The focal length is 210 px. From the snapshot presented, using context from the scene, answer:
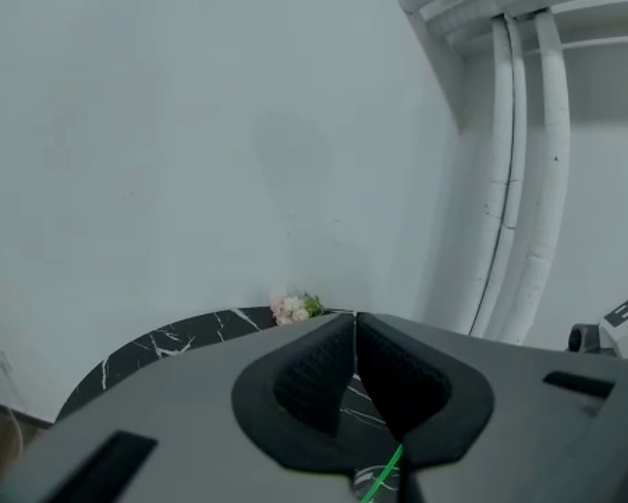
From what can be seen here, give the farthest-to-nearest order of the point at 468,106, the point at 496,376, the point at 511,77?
the point at 468,106
the point at 511,77
the point at 496,376

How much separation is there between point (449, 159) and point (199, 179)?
3.527 ft

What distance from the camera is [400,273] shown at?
90.6 cm

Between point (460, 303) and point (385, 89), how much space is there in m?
0.89

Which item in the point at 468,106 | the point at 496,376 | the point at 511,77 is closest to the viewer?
the point at 496,376

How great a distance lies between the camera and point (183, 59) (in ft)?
1.28

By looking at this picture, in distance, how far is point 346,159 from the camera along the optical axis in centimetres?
65.1

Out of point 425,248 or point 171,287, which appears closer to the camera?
point 171,287

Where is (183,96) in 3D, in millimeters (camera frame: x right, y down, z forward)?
(-362, -377, 432)

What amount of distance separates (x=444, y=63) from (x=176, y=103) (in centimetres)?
119.6

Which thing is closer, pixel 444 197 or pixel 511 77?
pixel 511 77

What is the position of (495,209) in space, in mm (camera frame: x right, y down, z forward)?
(626, -125, 559)

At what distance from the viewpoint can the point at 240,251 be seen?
2.024ft

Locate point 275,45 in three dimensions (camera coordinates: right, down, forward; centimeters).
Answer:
(-14.8, -59.3, 45.1)

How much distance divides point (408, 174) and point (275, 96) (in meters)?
0.59

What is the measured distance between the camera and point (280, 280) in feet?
2.26

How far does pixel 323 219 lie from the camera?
26.99 inches

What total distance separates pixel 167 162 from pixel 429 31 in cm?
125.4

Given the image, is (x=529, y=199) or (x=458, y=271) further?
(x=458, y=271)

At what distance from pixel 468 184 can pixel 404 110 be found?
51.5 cm

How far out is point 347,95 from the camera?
579 mm

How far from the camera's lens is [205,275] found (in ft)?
1.96

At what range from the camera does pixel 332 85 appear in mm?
551
